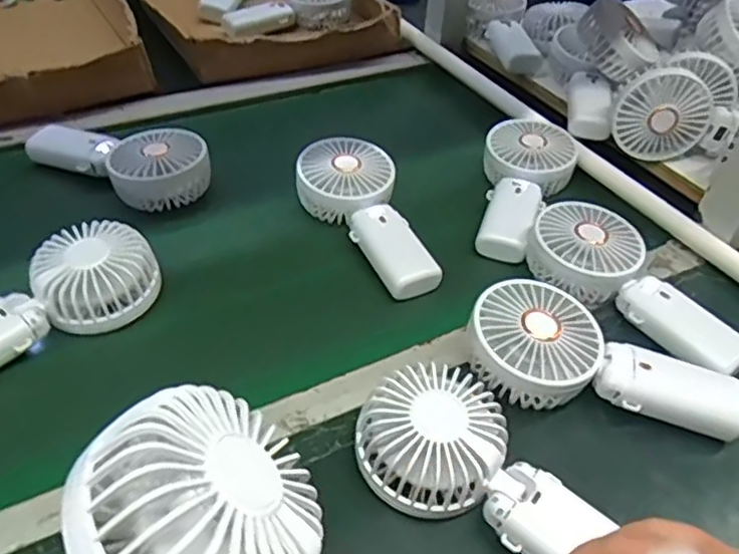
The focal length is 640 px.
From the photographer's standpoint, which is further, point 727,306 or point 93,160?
point 93,160

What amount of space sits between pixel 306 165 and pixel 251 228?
0.077 meters

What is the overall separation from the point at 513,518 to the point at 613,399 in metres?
0.122

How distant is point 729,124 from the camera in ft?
1.982

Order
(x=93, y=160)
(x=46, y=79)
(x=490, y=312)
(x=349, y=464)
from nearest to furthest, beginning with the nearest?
(x=349, y=464) → (x=490, y=312) → (x=93, y=160) → (x=46, y=79)

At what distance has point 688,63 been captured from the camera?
2.008 feet

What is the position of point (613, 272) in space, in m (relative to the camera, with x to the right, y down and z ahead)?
(0.184, -0.003, 0.484)

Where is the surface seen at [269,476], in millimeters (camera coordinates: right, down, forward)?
(-36, 73, 235)

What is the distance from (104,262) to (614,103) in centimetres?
47.6

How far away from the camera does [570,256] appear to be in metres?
0.510

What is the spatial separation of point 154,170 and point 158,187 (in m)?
0.015

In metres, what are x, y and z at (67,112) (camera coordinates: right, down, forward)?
(-0.315, -0.171, 0.670)

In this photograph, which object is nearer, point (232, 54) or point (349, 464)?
point (349, 464)

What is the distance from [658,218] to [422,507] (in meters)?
0.369

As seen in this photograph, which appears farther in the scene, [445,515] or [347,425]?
[347,425]

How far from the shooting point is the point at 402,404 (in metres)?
0.374

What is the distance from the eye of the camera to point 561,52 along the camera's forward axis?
712 millimetres

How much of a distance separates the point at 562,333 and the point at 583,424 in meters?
0.061

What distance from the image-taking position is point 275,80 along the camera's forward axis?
29.63 inches

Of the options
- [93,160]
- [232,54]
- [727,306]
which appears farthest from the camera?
[232,54]

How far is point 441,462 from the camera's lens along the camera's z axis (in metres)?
0.359

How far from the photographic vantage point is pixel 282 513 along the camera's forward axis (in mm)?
226

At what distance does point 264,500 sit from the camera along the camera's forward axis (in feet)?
0.732
